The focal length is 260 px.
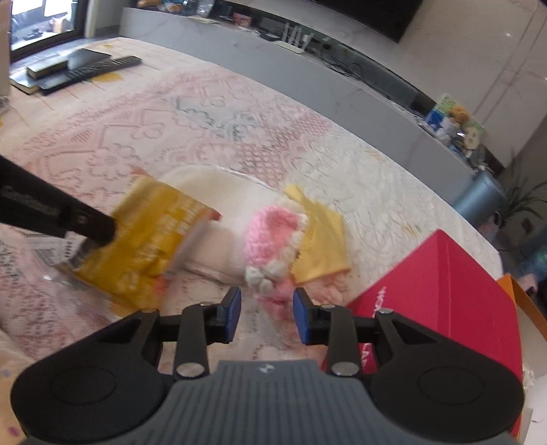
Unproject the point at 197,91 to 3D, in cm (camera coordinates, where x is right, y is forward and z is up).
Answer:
(-12.9, 40.1, 22.7)

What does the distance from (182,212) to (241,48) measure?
1767 millimetres

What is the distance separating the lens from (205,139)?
32.0 centimetres

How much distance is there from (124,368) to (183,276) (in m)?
0.150

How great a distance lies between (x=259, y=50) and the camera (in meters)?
1.473

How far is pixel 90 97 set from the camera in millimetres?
303

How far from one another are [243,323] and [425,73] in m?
1.885

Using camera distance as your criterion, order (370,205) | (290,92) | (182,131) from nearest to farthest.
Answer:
1. (182,131)
2. (370,205)
3. (290,92)

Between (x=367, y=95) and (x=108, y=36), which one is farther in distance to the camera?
(x=108, y=36)

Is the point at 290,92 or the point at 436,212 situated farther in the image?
the point at 290,92

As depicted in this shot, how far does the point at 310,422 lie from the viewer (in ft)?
0.126

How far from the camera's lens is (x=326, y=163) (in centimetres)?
38.3

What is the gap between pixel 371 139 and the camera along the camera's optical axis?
5.126 feet

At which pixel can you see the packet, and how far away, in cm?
[146,240], 16.8 cm

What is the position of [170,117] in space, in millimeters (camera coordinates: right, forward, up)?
(-142, 328, 148)

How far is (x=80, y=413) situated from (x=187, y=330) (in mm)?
45

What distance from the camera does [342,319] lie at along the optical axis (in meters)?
0.086

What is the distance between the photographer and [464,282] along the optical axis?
126 millimetres

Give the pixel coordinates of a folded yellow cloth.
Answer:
(322, 240)
